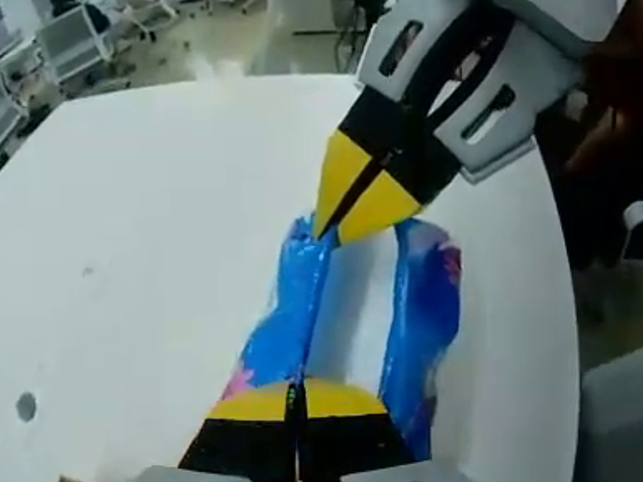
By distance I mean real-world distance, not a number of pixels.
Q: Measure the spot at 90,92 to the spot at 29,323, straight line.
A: around 269.2 centimeters
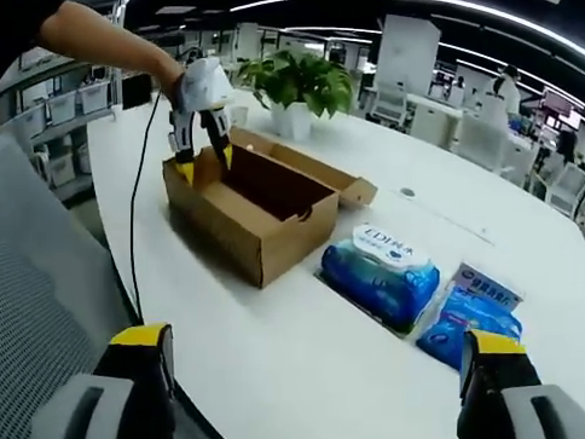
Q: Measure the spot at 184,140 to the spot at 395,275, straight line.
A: around 34.9 centimeters
